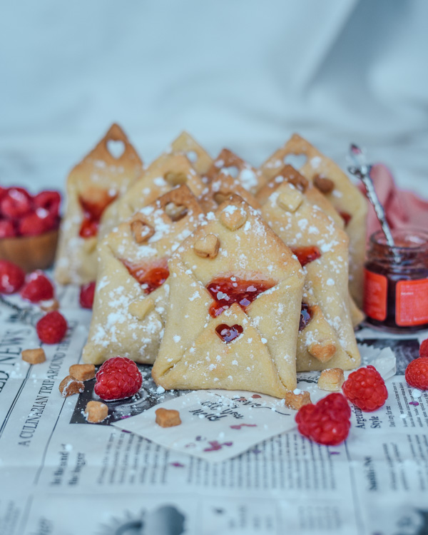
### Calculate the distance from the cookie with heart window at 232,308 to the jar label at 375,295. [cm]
about 11.0 centimetres

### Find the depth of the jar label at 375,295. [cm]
about 53.6 centimetres

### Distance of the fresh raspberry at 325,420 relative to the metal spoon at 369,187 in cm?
about 17.2 centimetres

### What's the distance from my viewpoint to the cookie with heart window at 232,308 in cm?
about 46.0 centimetres

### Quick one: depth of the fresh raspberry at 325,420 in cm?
about 42.4 centimetres

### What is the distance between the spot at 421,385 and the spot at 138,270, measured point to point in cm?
about 15.3 centimetres

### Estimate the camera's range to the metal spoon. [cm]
about 55.0 centimetres

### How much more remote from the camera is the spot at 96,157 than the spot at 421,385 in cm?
about 14.1 centimetres

